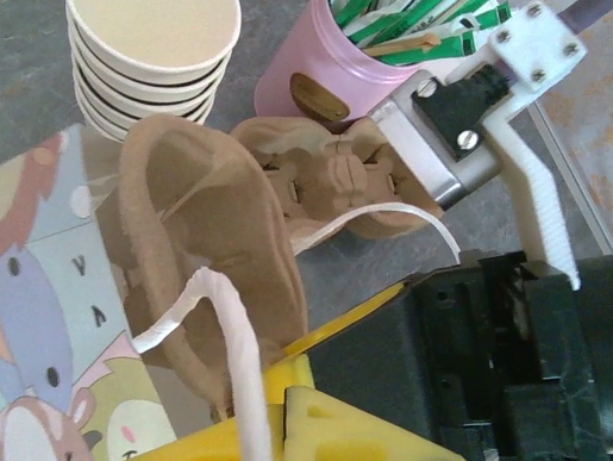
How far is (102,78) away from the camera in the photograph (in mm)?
243

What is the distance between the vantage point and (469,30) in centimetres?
29.5

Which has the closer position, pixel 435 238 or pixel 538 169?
pixel 538 169

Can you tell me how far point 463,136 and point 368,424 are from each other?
91 millimetres

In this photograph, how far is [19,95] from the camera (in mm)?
380

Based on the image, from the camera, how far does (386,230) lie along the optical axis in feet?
1.374

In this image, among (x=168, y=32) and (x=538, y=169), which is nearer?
(x=538, y=169)

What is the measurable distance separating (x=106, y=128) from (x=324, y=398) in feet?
0.831

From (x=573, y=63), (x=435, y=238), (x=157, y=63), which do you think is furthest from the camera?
(x=435, y=238)

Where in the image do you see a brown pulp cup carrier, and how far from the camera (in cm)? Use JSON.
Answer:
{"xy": [216, 251], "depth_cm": 21.7}

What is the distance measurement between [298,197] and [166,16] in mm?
212

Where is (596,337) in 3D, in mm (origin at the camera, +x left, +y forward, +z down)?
(-76, 126, 28)

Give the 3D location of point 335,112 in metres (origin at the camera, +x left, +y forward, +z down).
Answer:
(-0.024, 0.405, -0.101)

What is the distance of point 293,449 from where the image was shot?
6.8cm

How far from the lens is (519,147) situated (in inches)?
5.23

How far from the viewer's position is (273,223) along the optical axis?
21.8 centimetres

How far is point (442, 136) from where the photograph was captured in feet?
0.453

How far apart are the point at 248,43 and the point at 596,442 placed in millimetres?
476
